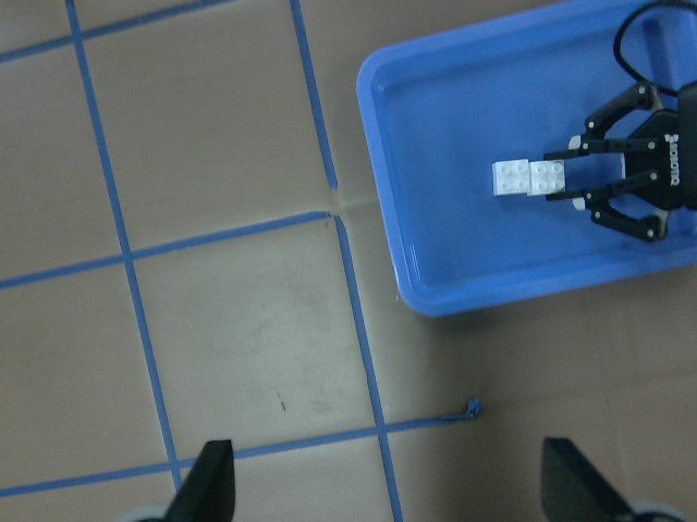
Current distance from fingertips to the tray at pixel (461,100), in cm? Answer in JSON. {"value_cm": 44.0}
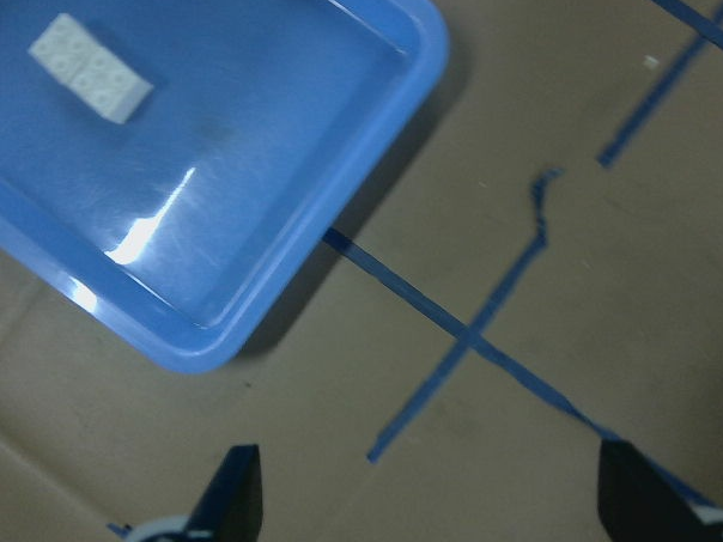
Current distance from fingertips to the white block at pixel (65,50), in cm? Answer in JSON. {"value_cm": 34.5}
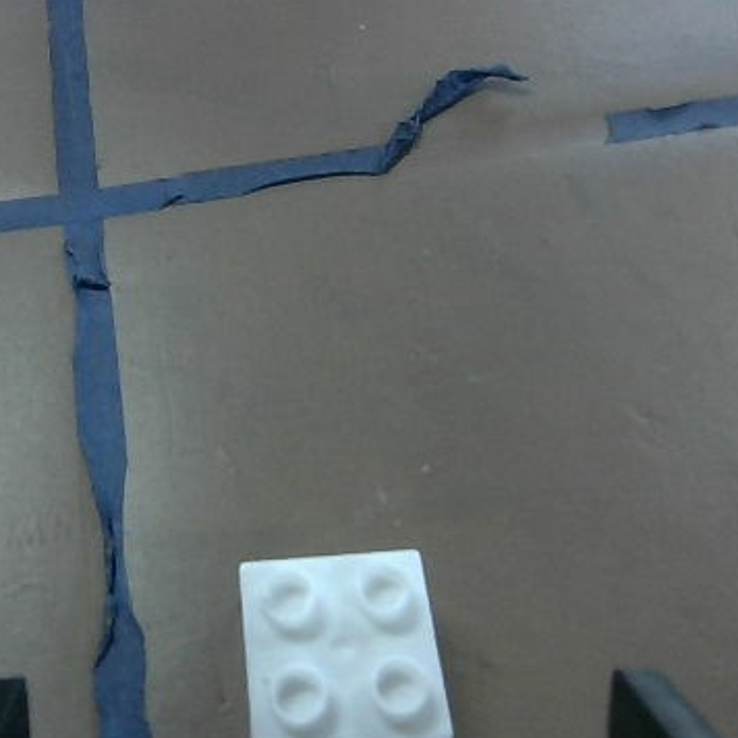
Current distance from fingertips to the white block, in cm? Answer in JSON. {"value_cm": 0.9}
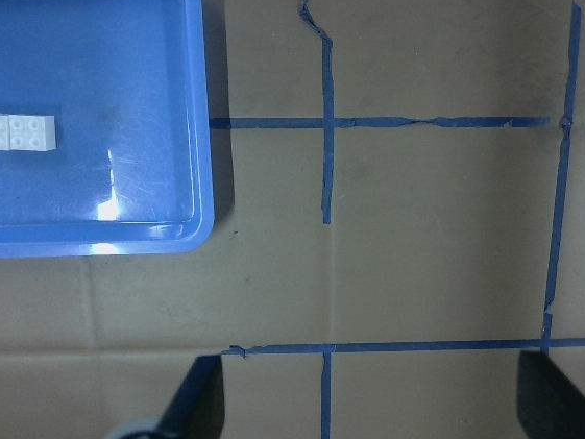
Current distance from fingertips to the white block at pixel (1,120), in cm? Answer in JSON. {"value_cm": 43.7}
